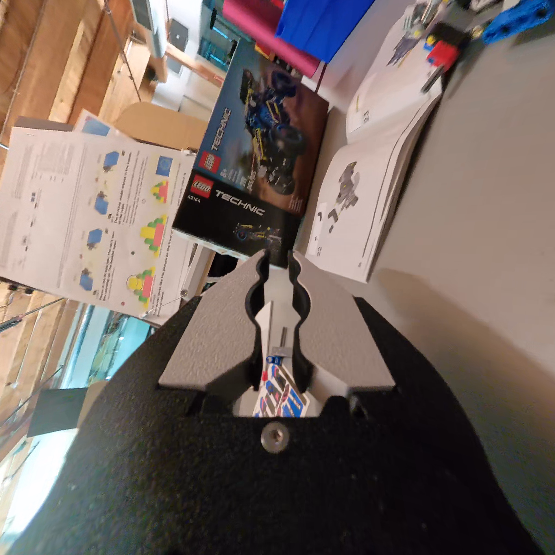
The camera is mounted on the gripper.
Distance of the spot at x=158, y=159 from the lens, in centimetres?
37.9 centimetres
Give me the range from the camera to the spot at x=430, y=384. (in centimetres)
6.5 centimetres
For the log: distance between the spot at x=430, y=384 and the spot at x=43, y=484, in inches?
293.1 inches
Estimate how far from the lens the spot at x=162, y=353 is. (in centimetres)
7.3 centimetres
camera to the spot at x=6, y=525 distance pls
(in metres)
4.294 metres
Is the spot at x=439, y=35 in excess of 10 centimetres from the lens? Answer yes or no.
yes
